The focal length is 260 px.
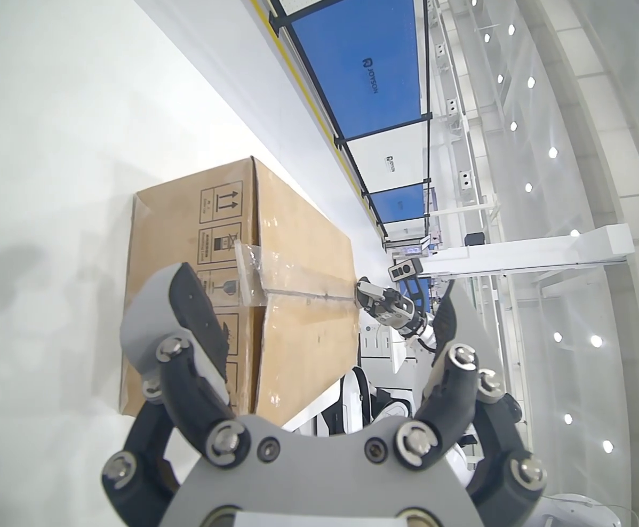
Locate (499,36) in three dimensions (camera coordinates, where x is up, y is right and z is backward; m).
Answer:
(4.539, 3.557, -4.667)

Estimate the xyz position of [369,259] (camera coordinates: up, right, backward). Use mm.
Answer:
(71, 914, -4598)

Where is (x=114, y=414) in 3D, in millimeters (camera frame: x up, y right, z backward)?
(-149, -203, -237)

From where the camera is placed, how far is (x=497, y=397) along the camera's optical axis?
0.237ft

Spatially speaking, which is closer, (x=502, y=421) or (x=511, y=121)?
(x=502, y=421)

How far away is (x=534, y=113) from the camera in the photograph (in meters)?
4.680

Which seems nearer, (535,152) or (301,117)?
(301,117)

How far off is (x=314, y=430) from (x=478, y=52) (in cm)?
732.8

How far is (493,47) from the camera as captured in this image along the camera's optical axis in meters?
4.906

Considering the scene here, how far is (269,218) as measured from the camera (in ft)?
0.806

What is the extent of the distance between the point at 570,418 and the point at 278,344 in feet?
22.890

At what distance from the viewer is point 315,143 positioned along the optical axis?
259.1cm

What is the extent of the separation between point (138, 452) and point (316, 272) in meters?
0.263

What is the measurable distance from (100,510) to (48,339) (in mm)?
167

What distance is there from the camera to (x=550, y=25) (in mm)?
3805

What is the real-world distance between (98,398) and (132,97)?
325mm

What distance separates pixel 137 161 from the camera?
288 mm

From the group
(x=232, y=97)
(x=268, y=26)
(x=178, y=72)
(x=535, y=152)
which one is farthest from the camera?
(x=535, y=152)

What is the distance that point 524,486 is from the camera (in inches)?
2.13

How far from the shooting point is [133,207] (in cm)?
28.0

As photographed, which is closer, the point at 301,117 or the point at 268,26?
the point at 268,26

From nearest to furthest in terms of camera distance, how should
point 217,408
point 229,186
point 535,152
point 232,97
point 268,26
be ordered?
point 217,408 → point 229,186 → point 232,97 → point 268,26 → point 535,152

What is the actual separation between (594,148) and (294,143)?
500.3cm
